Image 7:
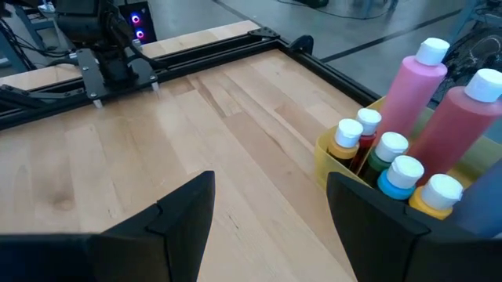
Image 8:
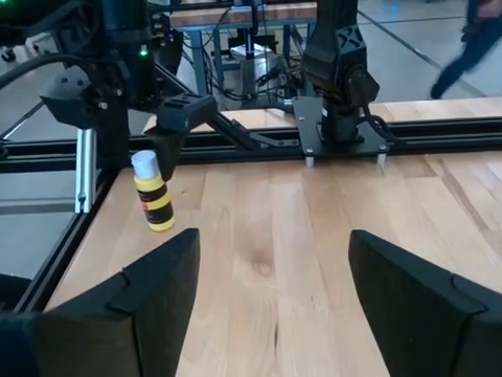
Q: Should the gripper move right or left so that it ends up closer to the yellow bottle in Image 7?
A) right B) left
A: A
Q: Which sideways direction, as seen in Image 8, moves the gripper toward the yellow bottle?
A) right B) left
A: B
